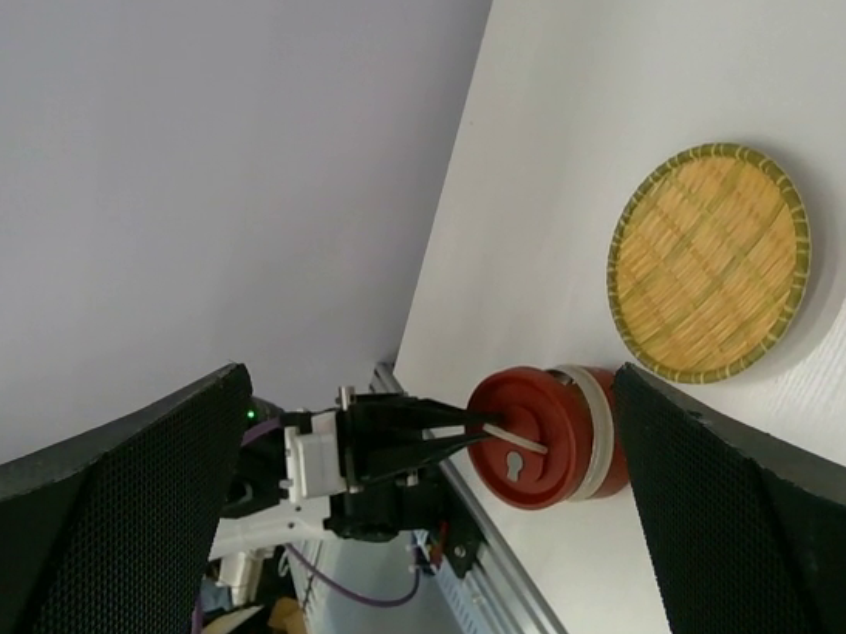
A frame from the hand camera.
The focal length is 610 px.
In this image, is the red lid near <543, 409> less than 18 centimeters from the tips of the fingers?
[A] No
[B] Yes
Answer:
A
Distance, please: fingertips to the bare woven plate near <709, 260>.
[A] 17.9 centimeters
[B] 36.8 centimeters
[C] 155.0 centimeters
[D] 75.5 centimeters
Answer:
B
